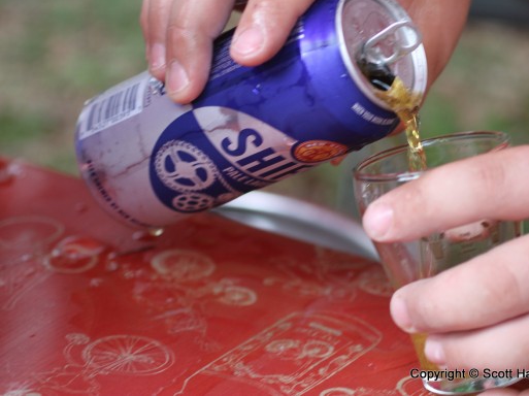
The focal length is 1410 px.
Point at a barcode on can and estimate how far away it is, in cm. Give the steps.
Pixel: (112, 107)
Endpoints: (77, 135), (147, 79)
Size in pixels = √((147 - 77)² + (135 - 79)²) = 90 px
Physical size ≈ 4.1 cm
Distance from the camera = focal length × physical size / size in pixels = 1410 × 4.1 / 90 = 64.2 cm
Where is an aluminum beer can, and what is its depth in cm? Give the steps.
Pixel: (249, 114)
Endpoints: (88, 186), (419, 40)
Size in pixels = √((419 - 88)² + (186 - 40)²) = 362 px
Physical size ≈ 15.0 cm
Distance from the camera = focal length × physical size / size in pixels = 1410 × 15.0 / 362 = 58.4 cm
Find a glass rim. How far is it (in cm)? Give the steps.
Pixel: (425, 141)
Endpoints: (355, 174), (505, 133)
Size in pixels = √((505 - 355)² + (174 - 133)²) = 156 px
Physical size ≈ 6.1 cm
Distance from the camera = focal length × physical size / size in pixels = 1410 × 6.1 / 156 = 55.1 cm
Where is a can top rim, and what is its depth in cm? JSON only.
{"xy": [394, 17], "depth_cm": 58.8}
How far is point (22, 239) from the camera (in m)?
0.701
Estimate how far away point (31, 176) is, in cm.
77.3
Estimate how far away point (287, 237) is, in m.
0.710
